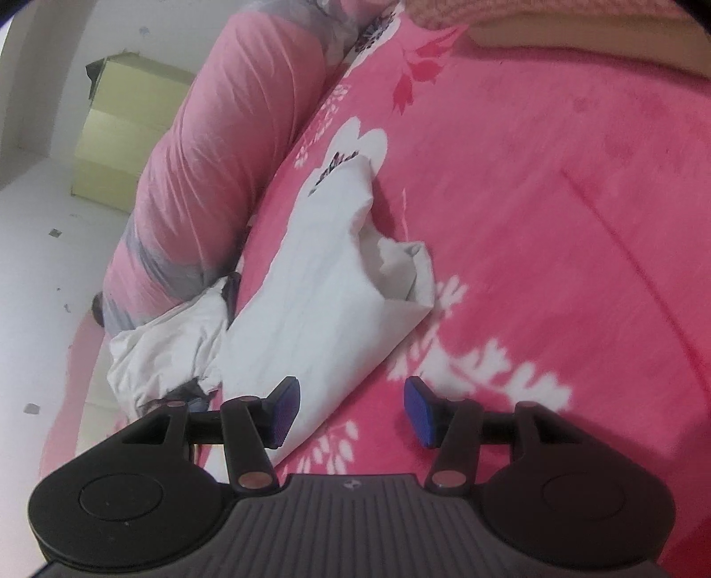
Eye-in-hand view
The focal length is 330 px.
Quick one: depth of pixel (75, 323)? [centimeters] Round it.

~125 centimeters.

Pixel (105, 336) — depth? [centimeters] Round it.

~127 centimeters.

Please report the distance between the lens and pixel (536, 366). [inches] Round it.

~5 inches.

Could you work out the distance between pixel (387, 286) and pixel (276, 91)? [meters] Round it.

~0.51 meters.

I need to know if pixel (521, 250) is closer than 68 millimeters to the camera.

Nope.

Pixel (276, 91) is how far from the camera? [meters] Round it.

~0.52 meters.

